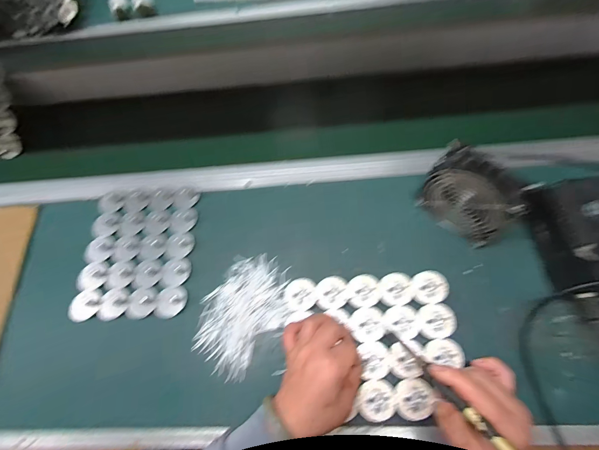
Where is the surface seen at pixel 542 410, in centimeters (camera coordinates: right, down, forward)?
(29.8, 22.7, 38.1)

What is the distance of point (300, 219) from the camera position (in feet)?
1.799

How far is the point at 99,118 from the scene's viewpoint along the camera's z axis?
0.697 metres

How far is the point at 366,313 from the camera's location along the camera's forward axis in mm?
431

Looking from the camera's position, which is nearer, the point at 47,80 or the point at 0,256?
the point at 47,80

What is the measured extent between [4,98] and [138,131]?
0.244 m

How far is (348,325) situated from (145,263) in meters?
0.333

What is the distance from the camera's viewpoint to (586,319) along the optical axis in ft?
1.293

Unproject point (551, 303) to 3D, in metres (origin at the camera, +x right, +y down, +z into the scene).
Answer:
(0.337, 0.105, 0.416)

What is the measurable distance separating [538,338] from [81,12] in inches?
46.00

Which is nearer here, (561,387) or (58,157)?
(561,387)

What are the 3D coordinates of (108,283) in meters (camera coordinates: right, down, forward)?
(-0.305, 0.093, 0.496)

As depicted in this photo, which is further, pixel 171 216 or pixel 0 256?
pixel 0 256

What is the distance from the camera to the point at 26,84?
589mm

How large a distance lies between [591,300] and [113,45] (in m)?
0.953

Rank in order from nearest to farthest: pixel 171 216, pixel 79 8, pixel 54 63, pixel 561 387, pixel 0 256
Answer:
1. pixel 561 387
2. pixel 171 216
3. pixel 54 63
4. pixel 0 256
5. pixel 79 8

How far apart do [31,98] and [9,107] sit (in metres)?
0.051

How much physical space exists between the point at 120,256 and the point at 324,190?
1.178 feet

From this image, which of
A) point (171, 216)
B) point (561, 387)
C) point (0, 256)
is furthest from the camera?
point (0, 256)

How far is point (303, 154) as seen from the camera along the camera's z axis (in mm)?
1025

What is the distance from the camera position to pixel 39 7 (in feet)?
2.469

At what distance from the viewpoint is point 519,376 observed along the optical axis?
1.322 feet

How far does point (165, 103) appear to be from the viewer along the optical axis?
79.3 cm
